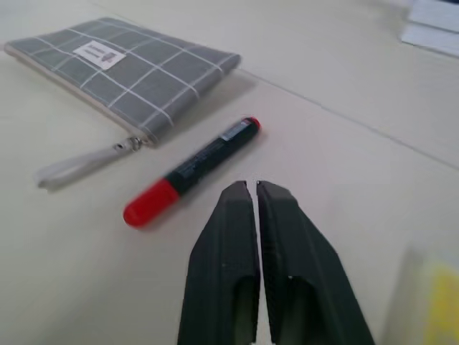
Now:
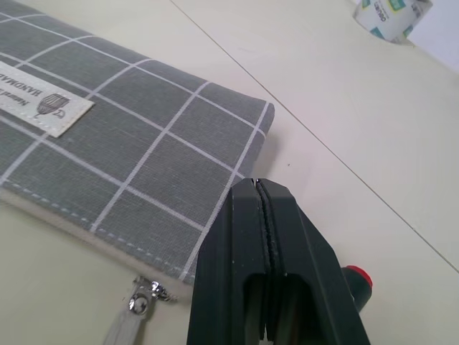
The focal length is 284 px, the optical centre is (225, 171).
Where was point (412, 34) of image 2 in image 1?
out of view
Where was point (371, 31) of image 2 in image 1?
out of view
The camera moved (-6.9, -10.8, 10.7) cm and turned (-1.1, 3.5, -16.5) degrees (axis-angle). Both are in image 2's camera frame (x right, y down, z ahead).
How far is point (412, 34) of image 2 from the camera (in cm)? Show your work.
Same point in image 1: out of view, so can't triangulate
Depth by eye: about 44.4 cm
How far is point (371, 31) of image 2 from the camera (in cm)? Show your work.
Same point in image 1: out of view, so can't triangulate
Depth by eye: about 42.4 cm
